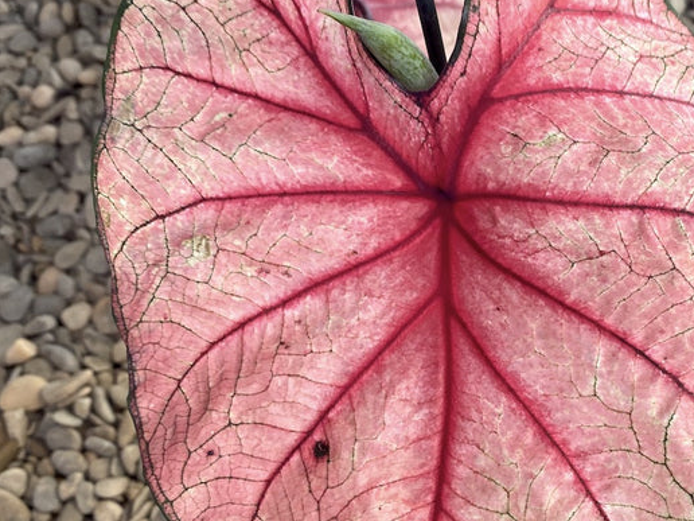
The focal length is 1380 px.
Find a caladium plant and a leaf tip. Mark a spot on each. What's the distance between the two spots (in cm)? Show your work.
Caladium plant: at (451, 288), depth ≈ 39.5 cm
Leaf tip: at (390, 50), depth ≈ 38.7 cm
Gap in the image plane ≈ 6.9 cm
Depth gap = 39.5 - 38.7 = 0.8 cm
Straight-line distance = √(gap in the image plane² + depth gap²) = √(6.9² + 0.8²) = 6.9 cm
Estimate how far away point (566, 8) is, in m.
0.396
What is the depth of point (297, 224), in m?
0.390
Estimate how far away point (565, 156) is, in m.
0.385
